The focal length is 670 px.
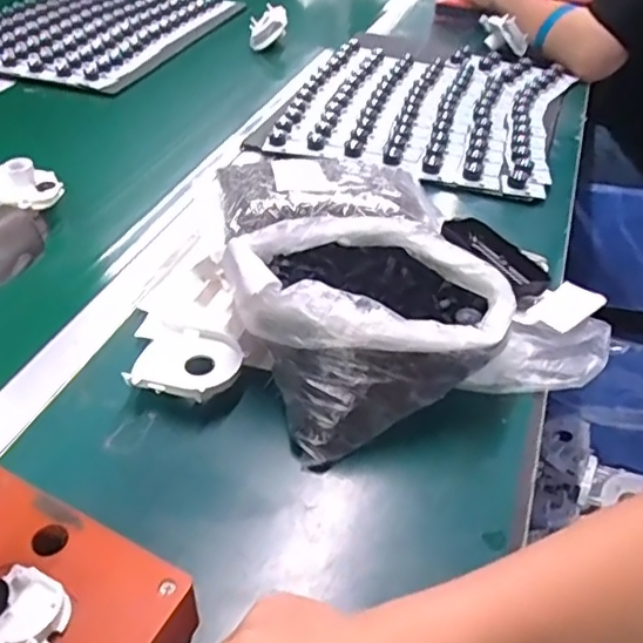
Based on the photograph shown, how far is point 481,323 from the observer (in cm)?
49.8

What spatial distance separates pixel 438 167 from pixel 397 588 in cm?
51.0

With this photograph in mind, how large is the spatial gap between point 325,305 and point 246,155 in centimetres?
40.5

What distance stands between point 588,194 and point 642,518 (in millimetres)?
804

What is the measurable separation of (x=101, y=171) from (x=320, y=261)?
2.015 feet

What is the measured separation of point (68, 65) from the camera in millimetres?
941

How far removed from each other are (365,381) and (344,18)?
1.85 metres

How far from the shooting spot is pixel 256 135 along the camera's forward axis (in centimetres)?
80.5

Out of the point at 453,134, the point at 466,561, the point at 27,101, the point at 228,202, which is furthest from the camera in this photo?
the point at 27,101

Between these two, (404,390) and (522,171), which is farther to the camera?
(522,171)

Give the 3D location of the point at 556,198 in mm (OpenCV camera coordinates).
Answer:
(257, -134, 731)

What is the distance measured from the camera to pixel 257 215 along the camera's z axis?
0.61m

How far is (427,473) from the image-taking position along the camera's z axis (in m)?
0.46

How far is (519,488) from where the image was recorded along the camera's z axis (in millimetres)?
460

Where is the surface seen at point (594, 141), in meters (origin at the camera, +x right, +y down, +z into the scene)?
(0.446, -0.295, 1.096)

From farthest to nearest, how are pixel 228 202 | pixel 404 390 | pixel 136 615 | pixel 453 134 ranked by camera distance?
pixel 453 134
pixel 228 202
pixel 404 390
pixel 136 615

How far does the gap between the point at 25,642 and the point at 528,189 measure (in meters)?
0.65

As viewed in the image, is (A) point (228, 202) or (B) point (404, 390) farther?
(A) point (228, 202)

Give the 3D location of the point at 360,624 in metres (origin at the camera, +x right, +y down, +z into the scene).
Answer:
(0.019, 0.145, 0.320)

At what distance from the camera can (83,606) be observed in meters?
0.31

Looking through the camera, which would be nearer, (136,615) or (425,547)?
(136,615)

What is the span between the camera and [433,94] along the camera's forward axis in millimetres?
915

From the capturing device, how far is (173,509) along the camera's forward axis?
42.8cm
